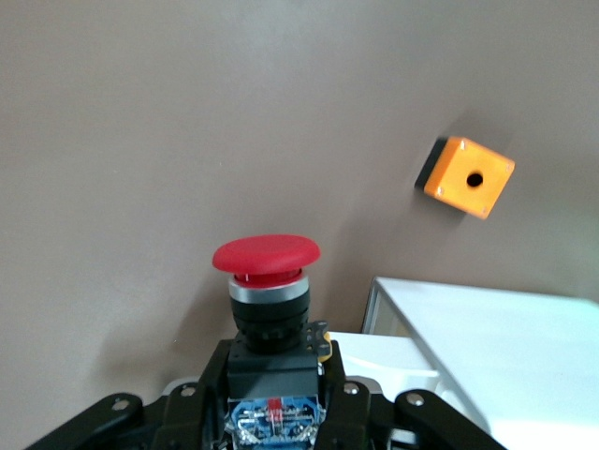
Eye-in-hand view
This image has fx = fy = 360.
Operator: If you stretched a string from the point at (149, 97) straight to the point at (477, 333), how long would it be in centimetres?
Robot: 46.7
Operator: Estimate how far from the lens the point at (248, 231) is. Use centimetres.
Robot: 49.5
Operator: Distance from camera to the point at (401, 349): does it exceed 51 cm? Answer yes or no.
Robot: No
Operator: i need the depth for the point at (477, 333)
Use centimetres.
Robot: 39.7
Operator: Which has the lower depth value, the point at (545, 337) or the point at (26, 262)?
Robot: point at (545, 337)
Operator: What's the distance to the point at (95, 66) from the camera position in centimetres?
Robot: 41.7
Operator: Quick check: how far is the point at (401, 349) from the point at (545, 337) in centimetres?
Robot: 18.3
